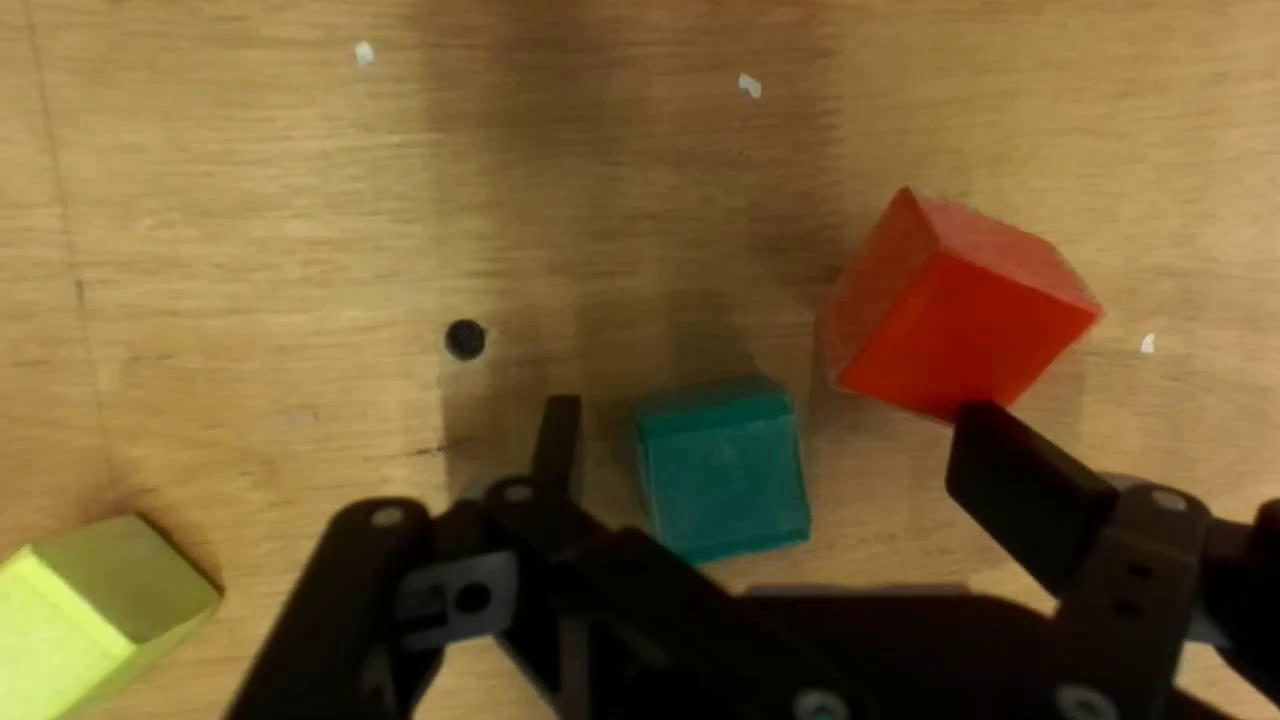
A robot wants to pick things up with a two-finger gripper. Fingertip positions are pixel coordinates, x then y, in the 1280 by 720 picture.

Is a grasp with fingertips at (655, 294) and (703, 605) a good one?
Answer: Yes

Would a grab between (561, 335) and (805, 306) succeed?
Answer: No

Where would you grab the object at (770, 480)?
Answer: [[587, 474], [821, 429]]

